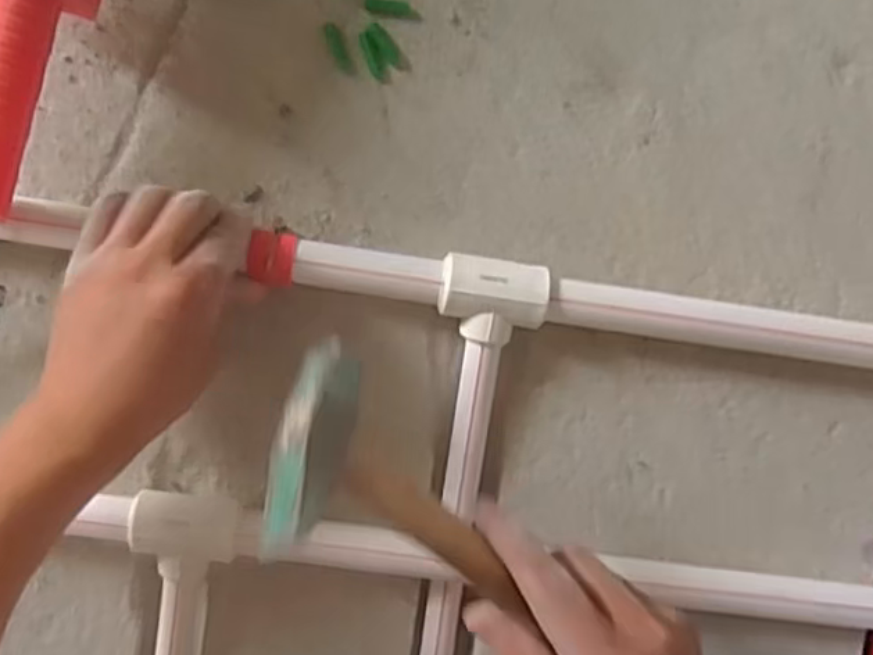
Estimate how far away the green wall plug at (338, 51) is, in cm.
48.4
